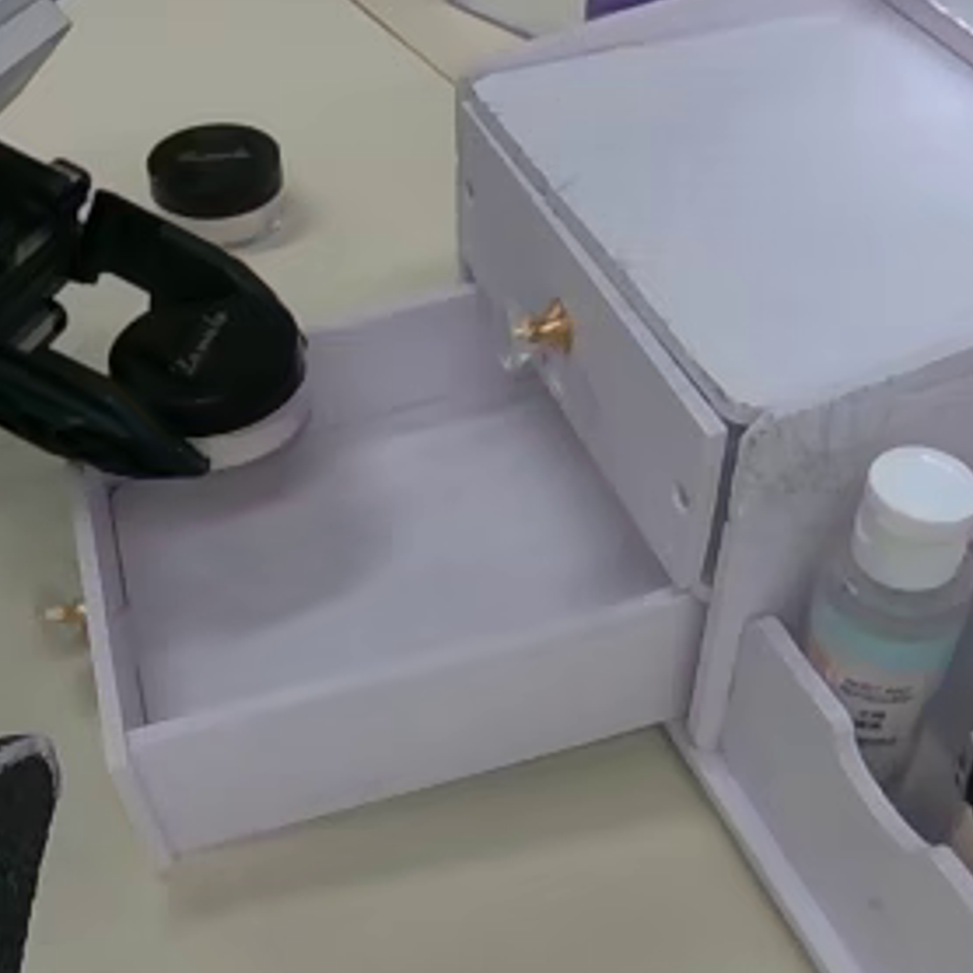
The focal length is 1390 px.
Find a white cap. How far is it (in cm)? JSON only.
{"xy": [925, 495], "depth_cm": 26.5}
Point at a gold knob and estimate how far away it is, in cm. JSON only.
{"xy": [551, 330], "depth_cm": 34.1}
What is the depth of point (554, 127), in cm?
34.7
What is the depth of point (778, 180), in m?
0.325
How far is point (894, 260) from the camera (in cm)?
30.0
